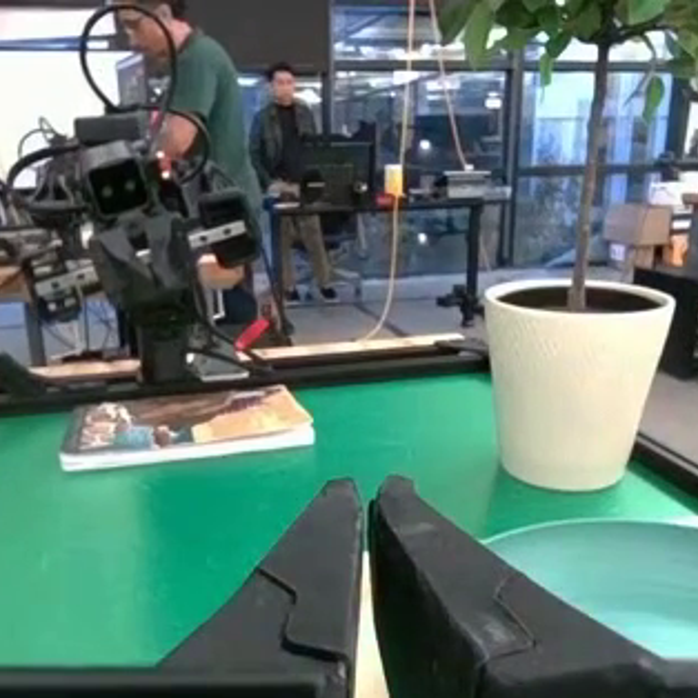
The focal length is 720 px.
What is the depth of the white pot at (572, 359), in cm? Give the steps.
Actual span ≈ 11.5 cm
Edges: (494, 385), (650, 385)
Apparent span = 650 - 494 = 156 px
Distance from the camera = focal length * actual span / apparent span = 720 * 11.5 / 156 = 53.1 cm
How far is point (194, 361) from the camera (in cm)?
83.0
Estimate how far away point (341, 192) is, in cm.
438.0
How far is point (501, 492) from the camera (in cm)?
58.4
